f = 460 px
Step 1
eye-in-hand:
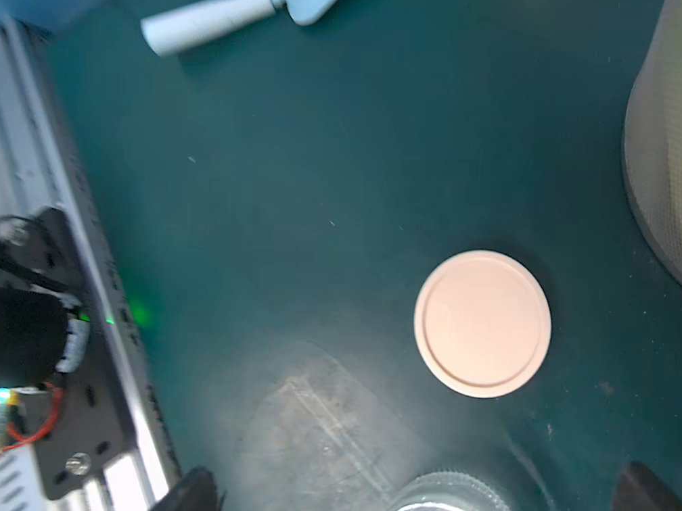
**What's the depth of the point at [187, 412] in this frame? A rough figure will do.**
34 centimeters

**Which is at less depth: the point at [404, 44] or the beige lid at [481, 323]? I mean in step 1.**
the beige lid at [481, 323]

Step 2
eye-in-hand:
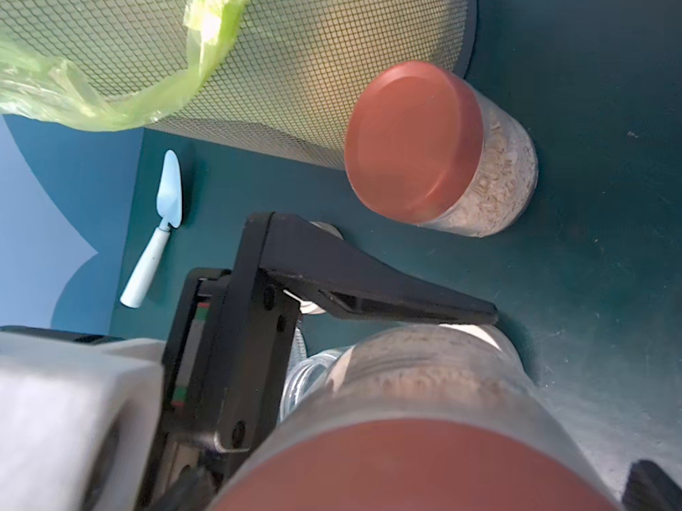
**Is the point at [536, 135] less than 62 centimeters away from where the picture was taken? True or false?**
true

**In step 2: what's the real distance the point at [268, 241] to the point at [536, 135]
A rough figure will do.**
23 centimeters

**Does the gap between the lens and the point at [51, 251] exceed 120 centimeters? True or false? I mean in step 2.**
false

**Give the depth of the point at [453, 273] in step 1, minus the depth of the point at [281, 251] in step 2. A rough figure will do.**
13 centimeters

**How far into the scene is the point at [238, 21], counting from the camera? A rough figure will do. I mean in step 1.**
39 centimeters

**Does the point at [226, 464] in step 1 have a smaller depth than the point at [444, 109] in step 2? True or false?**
false

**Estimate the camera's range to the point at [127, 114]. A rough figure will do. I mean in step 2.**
21 centimeters

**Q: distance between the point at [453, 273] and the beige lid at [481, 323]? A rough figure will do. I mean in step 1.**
3 centimeters

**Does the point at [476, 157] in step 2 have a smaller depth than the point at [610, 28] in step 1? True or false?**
true

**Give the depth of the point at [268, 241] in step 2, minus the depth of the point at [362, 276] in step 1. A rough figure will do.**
-17 centimeters

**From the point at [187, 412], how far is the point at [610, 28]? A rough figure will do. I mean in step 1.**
39 centimeters

